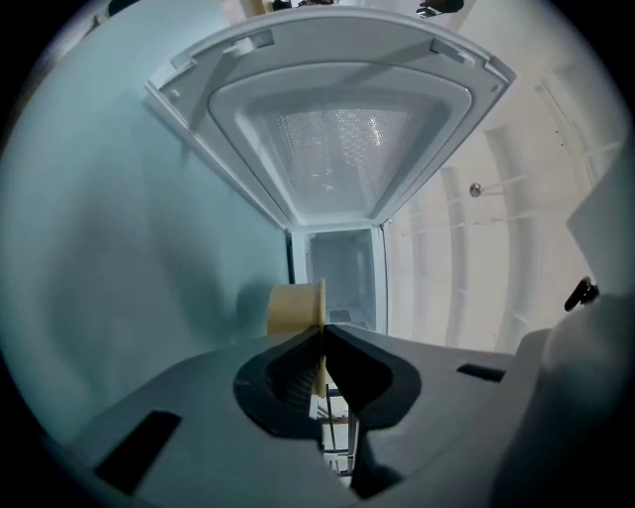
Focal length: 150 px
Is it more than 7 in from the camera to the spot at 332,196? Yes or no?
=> Yes.
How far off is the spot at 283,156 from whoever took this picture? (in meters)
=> 0.141 m.
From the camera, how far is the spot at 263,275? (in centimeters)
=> 26.6 cm.
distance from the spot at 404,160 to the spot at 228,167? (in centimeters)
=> 19.3 cm.
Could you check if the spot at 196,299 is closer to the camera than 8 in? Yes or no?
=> Yes.
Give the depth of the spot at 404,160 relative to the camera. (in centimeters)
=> 13.8 cm.
